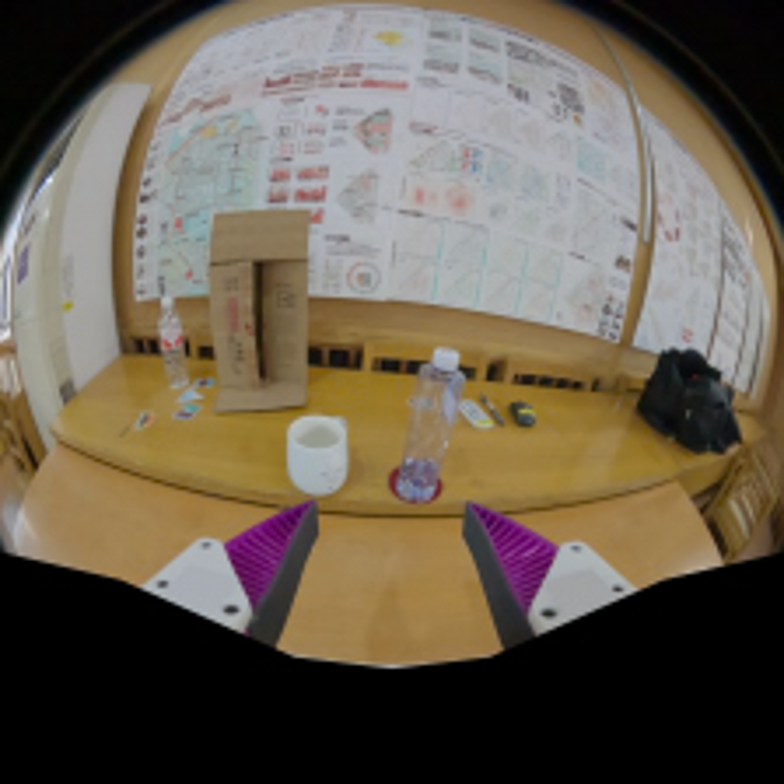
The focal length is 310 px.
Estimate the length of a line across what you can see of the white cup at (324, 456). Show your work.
Physical size ≈ 8.2 cm
Endpoints: (288, 456), (348, 456)
Size in the image = 348 − 288 = 60 px
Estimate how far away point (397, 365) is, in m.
0.910
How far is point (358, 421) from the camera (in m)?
0.625
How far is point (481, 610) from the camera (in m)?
0.332
